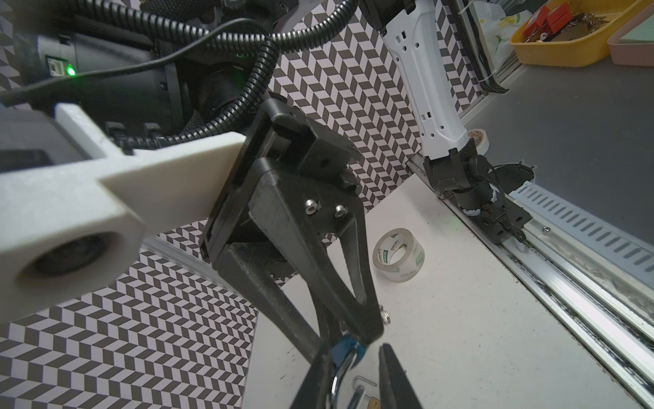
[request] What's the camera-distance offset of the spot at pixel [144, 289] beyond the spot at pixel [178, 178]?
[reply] around 53.1 centimeters
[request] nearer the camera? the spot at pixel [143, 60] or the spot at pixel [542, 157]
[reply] the spot at pixel [143, 60]
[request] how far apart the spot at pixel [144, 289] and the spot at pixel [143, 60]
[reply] around 71.9 centimeters
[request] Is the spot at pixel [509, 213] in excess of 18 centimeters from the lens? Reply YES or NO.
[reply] YES
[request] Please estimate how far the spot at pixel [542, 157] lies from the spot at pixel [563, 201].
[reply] around 10.9 centimeters
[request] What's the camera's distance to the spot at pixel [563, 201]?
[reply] around 36.5 centimeters
